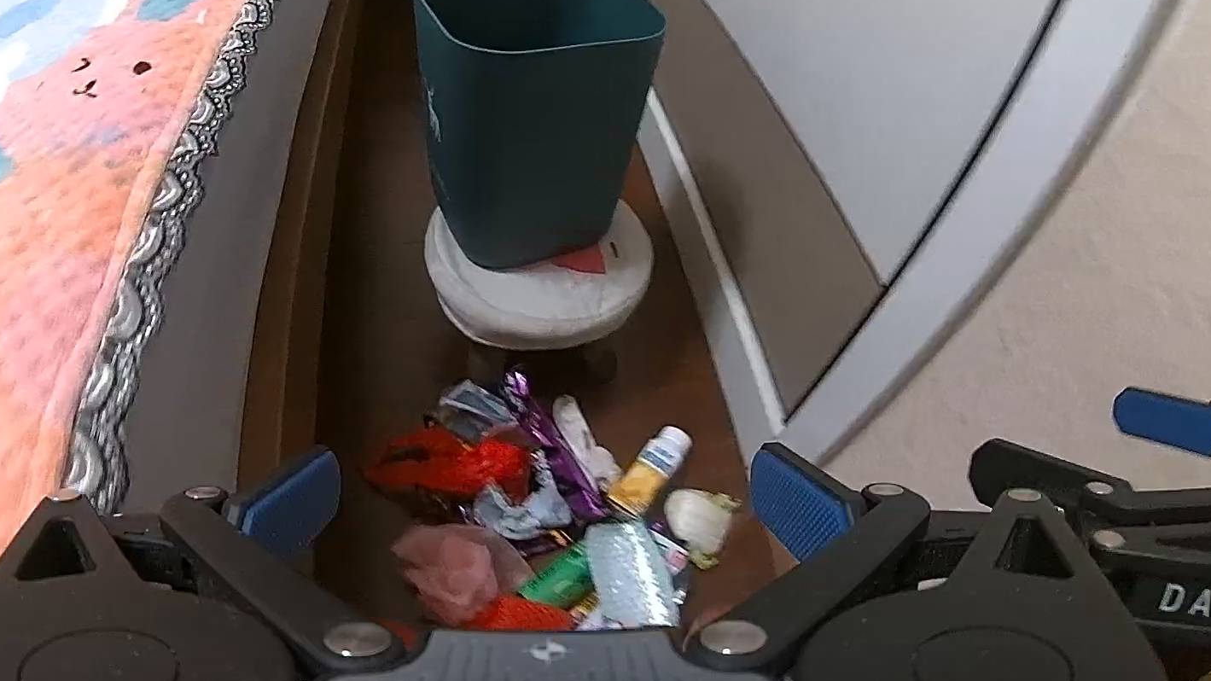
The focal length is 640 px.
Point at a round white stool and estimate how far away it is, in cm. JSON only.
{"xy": [537, 292], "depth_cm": 71.4}
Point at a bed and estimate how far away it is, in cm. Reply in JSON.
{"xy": [84, 139], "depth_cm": 35.9}
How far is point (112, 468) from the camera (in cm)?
25.1
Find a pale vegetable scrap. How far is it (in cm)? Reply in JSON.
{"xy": [698, 518], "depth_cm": 71.8}
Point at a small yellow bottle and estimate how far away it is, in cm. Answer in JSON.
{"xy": [652, 468], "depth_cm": 72.3}
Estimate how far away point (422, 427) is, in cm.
77.7
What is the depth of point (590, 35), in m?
0.70
